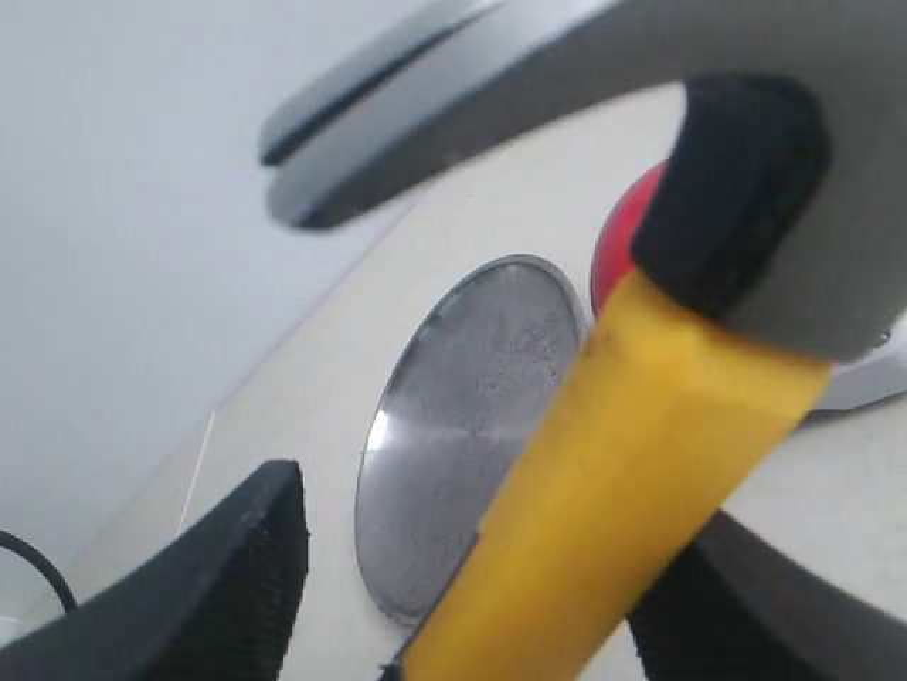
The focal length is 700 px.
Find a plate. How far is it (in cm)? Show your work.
Position in the image: (454, 441)
Edges: (364, 580), (540, 259)
Size in the image = sqrt((540 - 364)^2 + (580 - 259)^2) = 366 px
Real size: about 20.0 cm
Distance = focal length * real size / size in the image = 700 * 20.0 / 366 = 38.3 cm
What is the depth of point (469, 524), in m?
0.35
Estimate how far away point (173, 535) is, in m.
0.81
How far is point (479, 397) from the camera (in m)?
0.39
